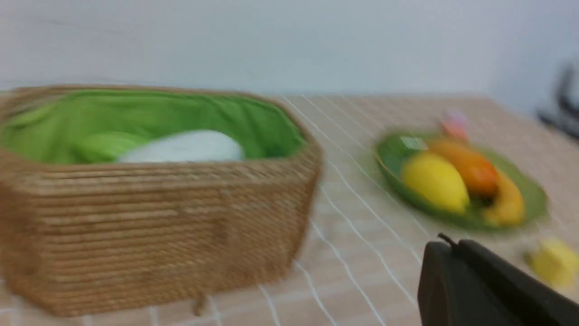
**Question:** Is the surface at (298, 207) located more distant from the camera compared to the surface at (369, 98)?
A. Yes
B. No
**Answer:** B.

**Question:** I'd like to know which is nearer the camera: the surface at (319, 130) or the surface at (179, 288).
A. the surface at (179, 288)
B. the surface at (319, 130)
**Answer:** A.

**Question:** What's the camera's distance to the surface at (172, 243)?
A. 32.1 cm
B. 51.5 cm
**Answer:** A.

**Question:** From where this photo was taken, how far away is the surface at (267, 185)?
A. 51.3 cm
B. 33.1 cm
**Answer:** B.

